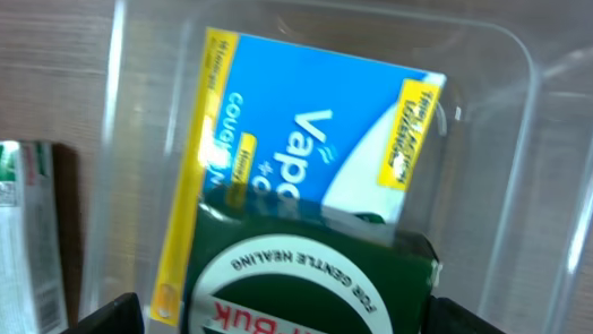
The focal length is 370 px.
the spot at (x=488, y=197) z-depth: 188mm
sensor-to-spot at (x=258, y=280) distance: 96mm
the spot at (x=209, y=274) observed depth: 98mm
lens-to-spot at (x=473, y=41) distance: 184mm
